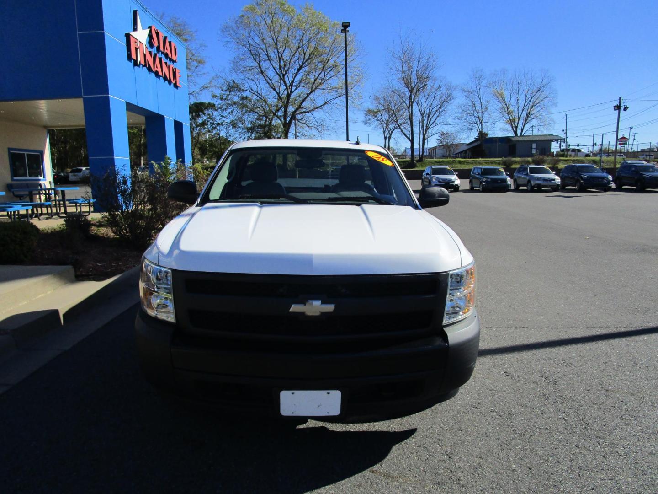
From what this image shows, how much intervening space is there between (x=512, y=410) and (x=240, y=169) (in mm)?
2917

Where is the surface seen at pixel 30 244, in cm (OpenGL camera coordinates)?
(-393, 3, -616)

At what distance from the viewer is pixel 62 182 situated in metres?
42.2

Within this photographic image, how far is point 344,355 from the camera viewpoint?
226cm

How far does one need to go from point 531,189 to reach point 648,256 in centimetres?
2231

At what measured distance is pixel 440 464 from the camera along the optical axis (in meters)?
2.54

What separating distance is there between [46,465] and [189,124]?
19318mm

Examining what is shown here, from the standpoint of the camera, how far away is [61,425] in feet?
9.48

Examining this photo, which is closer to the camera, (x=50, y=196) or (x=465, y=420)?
(x=465, y=420)

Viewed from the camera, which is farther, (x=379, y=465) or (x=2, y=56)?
(x=2, y=56)

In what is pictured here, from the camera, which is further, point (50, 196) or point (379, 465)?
point (50, 196)

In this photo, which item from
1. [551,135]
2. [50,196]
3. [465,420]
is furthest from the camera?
[551,135]

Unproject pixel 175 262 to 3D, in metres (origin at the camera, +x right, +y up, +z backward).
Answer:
(-0.79, -0.08, -2.39)

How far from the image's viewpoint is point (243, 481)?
7.80 ft

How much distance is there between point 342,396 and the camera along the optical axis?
2.28 m

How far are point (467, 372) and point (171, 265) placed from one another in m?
1.65

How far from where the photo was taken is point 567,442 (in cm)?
273

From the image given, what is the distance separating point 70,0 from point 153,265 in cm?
1297

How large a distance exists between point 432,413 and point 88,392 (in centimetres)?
240

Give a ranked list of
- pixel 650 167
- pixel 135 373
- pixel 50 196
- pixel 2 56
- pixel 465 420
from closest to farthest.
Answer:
pixel 465 420 < pixel 135 373 < pixel 2 56 < pixel 50 196 < pixel 650 167

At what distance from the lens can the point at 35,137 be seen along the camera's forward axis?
19.2 meters

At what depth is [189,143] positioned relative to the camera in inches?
821

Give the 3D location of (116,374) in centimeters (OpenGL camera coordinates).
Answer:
(-164, -98, -359)
